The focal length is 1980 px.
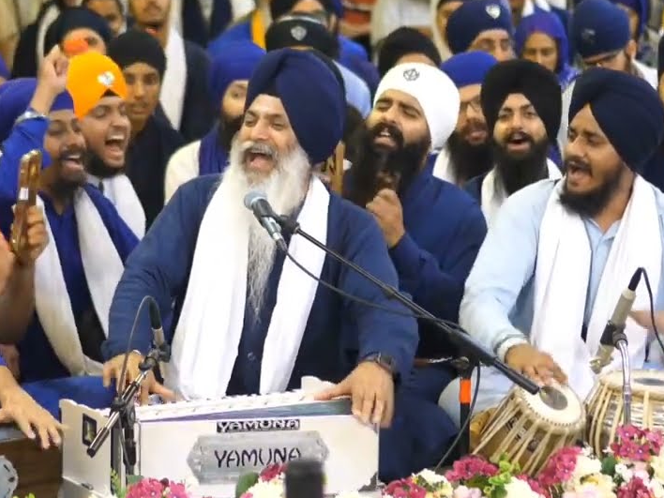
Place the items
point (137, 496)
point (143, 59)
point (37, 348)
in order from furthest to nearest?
point (143, 59)
point (37, 348)
point (137, 496)

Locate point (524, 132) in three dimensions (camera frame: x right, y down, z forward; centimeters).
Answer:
(75, -45, 768)

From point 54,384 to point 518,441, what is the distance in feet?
5.67

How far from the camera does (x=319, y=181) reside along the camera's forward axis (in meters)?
6.24

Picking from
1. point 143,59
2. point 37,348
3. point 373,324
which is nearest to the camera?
point 373,324

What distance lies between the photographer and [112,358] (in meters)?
5.58

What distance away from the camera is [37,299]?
6808mm

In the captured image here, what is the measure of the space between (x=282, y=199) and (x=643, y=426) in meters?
1.37

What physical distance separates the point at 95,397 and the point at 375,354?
3.71 ft

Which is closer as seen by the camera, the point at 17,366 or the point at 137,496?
the point at 137,496

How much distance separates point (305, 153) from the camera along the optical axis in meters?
6.19

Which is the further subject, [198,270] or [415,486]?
[198,270]

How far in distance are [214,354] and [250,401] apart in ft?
2.26

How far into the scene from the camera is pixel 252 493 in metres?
4.68

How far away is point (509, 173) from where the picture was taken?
770 centimetres

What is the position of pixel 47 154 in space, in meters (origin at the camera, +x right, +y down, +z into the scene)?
(-1.01, -0.34, 7.03)

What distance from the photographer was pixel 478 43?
9948mm

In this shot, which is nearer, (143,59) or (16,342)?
(16,342)

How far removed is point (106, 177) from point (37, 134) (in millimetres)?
675

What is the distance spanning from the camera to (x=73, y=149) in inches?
279

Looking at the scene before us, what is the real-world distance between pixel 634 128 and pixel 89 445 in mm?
2235

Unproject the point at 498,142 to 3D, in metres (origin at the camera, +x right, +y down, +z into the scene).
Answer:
(0.65, -0.42, 7.73)

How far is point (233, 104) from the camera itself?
8.09 m
